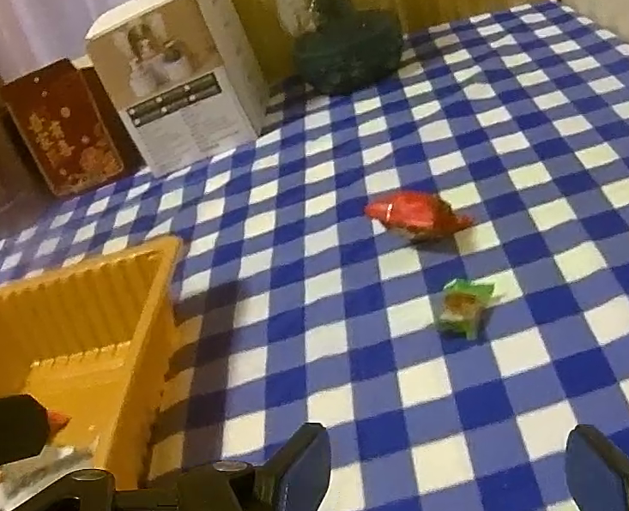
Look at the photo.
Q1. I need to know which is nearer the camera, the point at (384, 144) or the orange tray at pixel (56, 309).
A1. the orange tray at pixel (56, 309)

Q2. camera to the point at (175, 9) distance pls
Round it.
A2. approximately 24 in

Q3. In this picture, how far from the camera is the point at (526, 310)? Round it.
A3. approximately 14 in

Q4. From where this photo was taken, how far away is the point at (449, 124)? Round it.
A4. approximately 22 in

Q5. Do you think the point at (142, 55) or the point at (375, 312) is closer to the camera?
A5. the point at (375, 312)

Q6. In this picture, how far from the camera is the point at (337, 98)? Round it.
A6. approximately 27 in

